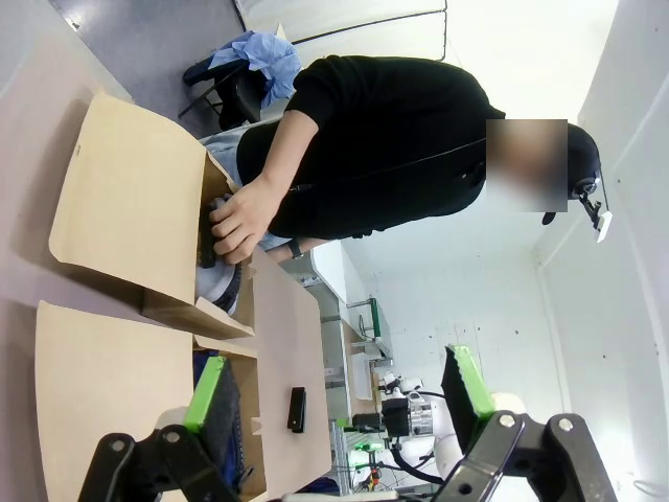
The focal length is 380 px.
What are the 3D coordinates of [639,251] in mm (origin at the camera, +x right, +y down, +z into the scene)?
(2187, -36, 2094)

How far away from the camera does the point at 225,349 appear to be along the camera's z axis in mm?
488

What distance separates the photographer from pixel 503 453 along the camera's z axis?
3.05 inches

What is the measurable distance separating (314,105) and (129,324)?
1.581 feet

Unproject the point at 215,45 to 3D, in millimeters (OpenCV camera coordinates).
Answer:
(-927, -1651, 2552)

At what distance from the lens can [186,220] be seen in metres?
0.45

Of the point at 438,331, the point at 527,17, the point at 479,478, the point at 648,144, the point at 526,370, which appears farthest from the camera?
the point at 438,331

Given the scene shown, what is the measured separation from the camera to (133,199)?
38.9 centimetres

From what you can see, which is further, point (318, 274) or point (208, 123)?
point (208, 123)

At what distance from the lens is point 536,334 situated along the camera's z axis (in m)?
3.50

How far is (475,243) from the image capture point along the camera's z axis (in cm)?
387.8

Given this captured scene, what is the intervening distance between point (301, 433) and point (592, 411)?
2.92 meters

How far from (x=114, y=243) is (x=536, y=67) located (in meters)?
3.57

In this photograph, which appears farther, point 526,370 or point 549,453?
point 526,370

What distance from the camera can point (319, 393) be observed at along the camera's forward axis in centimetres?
114.6

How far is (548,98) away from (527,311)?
2.18 meters

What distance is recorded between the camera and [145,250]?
38.7cm

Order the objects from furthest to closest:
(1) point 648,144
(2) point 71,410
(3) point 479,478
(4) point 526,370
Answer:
(4) point 526,370 → (1) point 648,144 → (2) point 71,410 → (3) point 479,478

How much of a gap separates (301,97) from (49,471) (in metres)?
0.66

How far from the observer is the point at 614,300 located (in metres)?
2.40

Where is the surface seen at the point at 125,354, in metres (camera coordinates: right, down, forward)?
(-0.206, 0.096, 0.327)

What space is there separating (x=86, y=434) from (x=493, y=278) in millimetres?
4188

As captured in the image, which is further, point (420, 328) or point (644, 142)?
point (420, 328)
